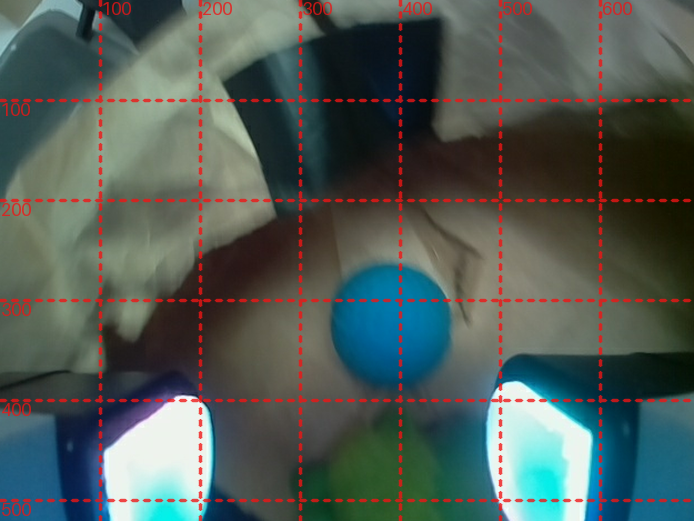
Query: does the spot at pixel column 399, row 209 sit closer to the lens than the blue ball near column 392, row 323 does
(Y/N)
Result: N
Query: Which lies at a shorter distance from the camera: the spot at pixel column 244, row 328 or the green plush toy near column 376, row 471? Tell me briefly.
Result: The green plush toy near column 376, row 471.
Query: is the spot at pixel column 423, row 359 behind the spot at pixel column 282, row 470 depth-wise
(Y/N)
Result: N
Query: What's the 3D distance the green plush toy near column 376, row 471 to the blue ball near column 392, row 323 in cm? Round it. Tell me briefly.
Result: Around 5 cm, point to point.
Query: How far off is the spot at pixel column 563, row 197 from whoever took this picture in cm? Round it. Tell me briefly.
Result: It's 14 cm away.
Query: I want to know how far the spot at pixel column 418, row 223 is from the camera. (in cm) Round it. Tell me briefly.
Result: That's 15 cm.
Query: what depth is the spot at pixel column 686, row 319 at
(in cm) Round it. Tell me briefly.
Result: Close to 13 cm.
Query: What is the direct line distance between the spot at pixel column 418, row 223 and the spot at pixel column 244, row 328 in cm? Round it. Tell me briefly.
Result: Close to 8 cm.
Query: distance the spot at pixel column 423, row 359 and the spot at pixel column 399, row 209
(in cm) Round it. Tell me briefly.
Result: Looks like 6 cm.
